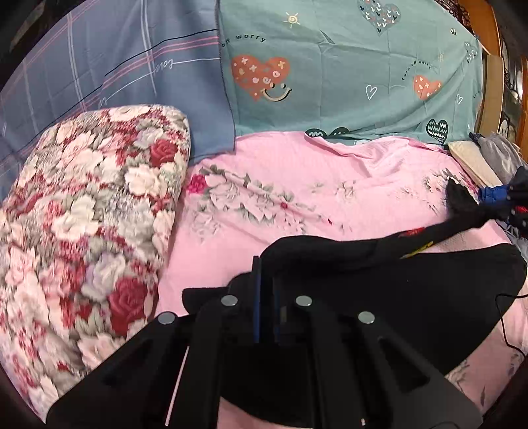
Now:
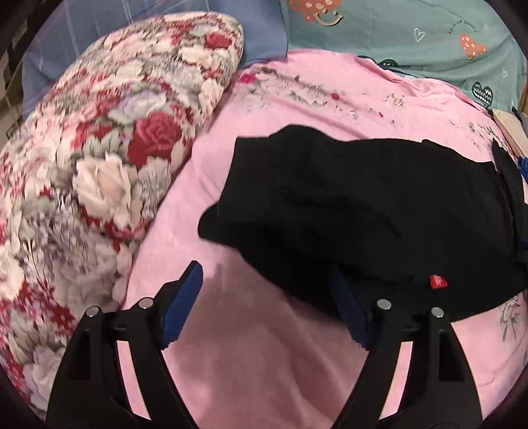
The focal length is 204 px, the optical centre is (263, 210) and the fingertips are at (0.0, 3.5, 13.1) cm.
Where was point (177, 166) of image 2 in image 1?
[150, 312]
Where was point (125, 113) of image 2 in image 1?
[95, 287]
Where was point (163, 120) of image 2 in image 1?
[129, 286]
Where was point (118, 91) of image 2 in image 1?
[80, 251]
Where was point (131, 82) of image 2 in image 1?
[88, 236]
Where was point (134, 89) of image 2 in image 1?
[93, 251]
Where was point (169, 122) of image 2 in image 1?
[134, 284]
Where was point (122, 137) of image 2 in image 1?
[103, 314]
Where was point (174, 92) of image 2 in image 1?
[130, 247]
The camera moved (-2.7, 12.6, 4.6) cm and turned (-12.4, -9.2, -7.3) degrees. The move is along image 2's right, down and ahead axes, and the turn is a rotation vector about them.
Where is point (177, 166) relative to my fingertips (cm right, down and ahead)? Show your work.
In image 1: (150, 312)
Lens distortion: too large to triangulate
Estimated depth: about 22.5 cm
Right of the camera: about -10.4 cm
Down from the camera: about -5.2 cm
Offset = (right, down, depth) - fingertips = (-10.4, -5.2, 22.5) - (0.0, 3.5, 13.1) = (-10.4, -8.7, 9.4) cm
Between the fingers? no
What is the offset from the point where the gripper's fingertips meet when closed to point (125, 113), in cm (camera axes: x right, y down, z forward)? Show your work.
In image 1: (95, 287)
Lens distortion: too large to triangulate
Estimated depth: about 15.6 cm
Right of the camera: about -14.3 cm
Down from the camera: about -10.0 cm
Offset = (right, down, depth) - fingertips = (-14.3, -10.0, 15.6) - (0.0, 3.5, 13.1) = (-14.3, -13.5, 2.5) cm
Between the fingers? no
